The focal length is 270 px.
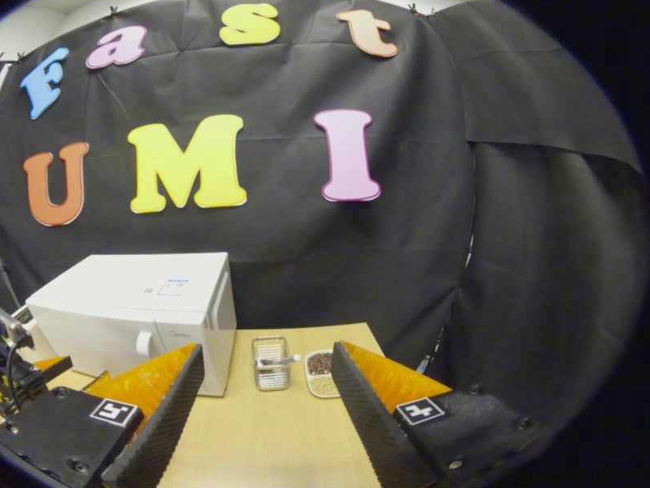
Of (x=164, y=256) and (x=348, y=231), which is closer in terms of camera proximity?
(x=164, y=256)

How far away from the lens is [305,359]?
21.08 inches

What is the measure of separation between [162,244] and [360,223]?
582mm

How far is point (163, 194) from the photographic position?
24.41 inches

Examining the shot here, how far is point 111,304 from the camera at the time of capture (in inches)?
12.47

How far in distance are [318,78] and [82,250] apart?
0.948m

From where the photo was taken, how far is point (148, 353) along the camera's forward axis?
287 mm

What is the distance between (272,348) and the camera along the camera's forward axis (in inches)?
20.94

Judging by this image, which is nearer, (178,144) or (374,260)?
(178,144)

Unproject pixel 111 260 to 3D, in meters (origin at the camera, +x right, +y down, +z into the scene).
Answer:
(-0.550, 0.048, 0.508)

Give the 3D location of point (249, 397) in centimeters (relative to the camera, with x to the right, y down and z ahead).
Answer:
(-13.1, 35.5, 42.5)

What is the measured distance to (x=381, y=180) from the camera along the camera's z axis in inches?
28.56

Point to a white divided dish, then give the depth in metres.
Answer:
(322,371), 0.500 metres

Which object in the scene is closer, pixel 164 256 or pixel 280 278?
pixel 164 256

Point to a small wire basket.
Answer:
(271, 362)

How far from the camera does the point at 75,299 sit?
0.997ft

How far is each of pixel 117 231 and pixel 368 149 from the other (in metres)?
0.789

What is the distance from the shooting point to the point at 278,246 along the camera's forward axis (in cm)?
71.7

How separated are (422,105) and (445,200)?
350mm
